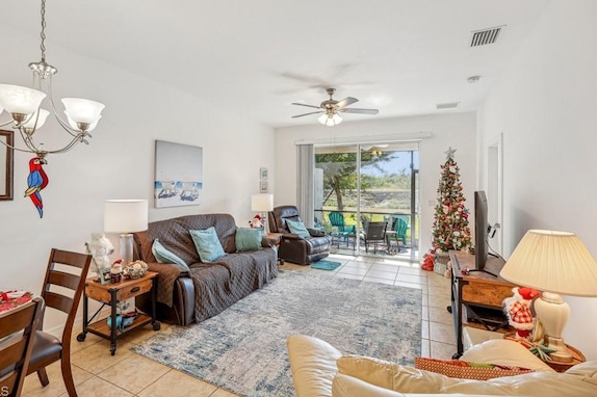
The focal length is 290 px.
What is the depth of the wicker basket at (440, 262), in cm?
485.9
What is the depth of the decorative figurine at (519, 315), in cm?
180.1
